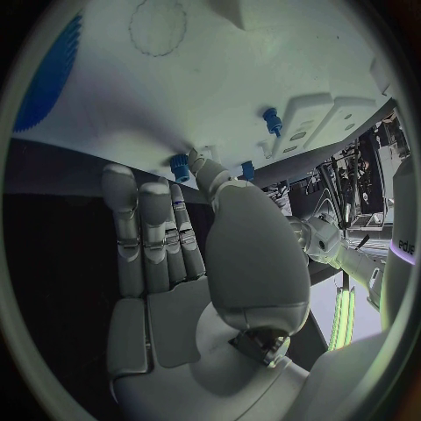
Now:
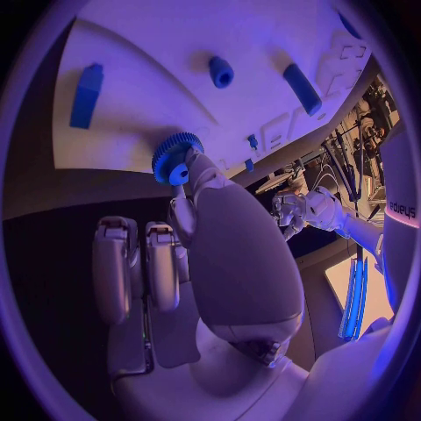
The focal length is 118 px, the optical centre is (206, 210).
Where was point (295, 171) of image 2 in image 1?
[279, 190]
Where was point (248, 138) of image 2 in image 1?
[266, 114]
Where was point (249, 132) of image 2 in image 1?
[272, 99]
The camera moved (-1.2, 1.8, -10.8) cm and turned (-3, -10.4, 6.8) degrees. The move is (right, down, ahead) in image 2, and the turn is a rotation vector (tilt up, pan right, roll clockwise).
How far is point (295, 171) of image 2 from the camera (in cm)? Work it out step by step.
Match in image 1: (279, 190)
Lens distortion: too large to triangulate
Depth by eye ≈ 129.7 cm
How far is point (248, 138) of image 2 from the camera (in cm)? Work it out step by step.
Match in image 1: (266, 114)
Lens distortion: too large to triangulate
Depth by eye ≈ 17.9 cm
